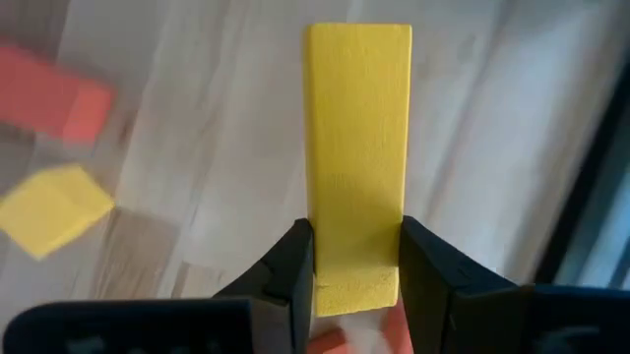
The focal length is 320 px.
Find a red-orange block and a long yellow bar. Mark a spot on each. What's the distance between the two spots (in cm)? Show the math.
Red-orange block: pixel (49, 98), depth ≈ 13.9 cm
Long yellow bar: pixel (356, 156), depth ≈ 9.1 cm
Gap in the image plane ≈ 13.3 cm
Depth gap = 13.9 - 9.1 = 4.8 cm
Distance = √(gap in the image plane² + depth gap²) = √(13.3² + 4.8²) = 14.1 cm
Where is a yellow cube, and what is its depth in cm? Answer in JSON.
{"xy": [51, 208], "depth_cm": 14.6}
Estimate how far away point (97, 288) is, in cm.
18.3
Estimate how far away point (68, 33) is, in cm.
16.1
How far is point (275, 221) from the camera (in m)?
0.19
